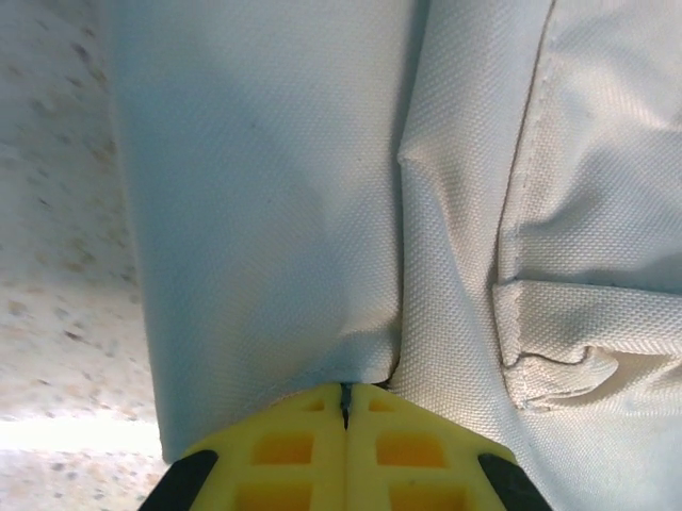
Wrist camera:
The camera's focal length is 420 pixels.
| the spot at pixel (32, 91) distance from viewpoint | 4 in. |
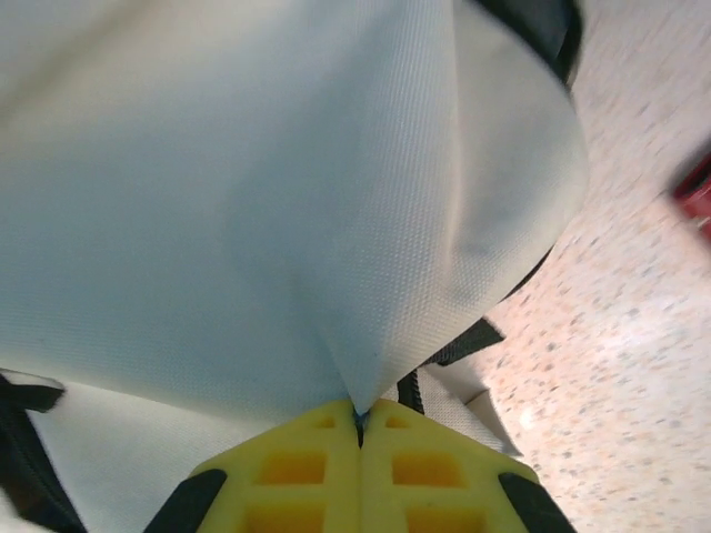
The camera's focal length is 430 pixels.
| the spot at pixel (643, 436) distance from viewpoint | 9 in. |
